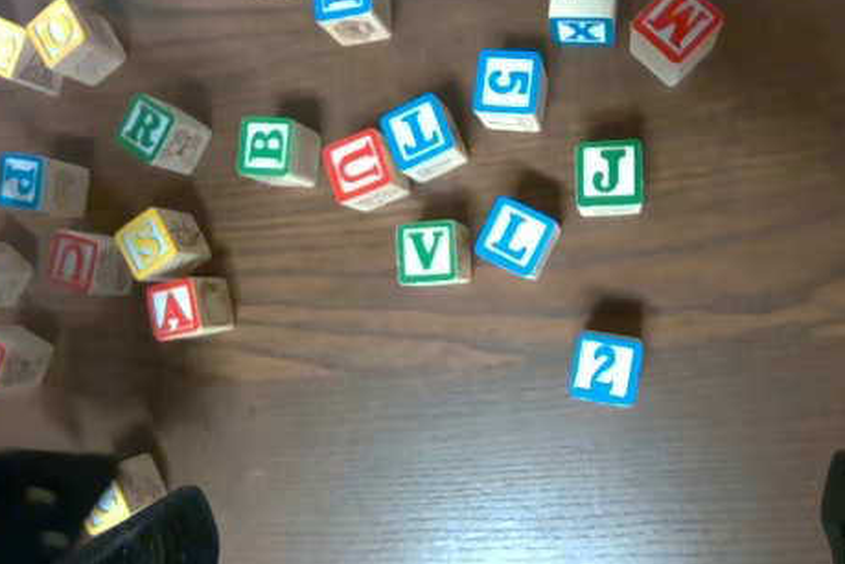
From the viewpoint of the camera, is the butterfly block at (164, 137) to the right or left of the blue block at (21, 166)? Right.
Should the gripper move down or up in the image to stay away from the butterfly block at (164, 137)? Down.
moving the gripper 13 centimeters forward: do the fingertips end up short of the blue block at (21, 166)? Yes.
